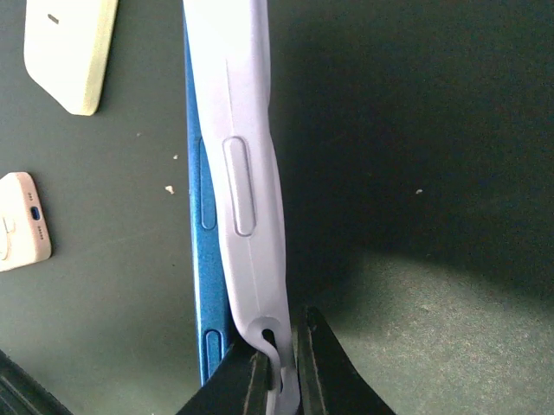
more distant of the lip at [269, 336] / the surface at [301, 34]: the surface at [301, 34]
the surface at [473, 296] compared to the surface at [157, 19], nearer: the surface at [473, 296]
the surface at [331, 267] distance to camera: 13.0 cm
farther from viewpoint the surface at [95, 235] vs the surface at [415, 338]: the surface at [95, 235]
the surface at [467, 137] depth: 9.7 cm
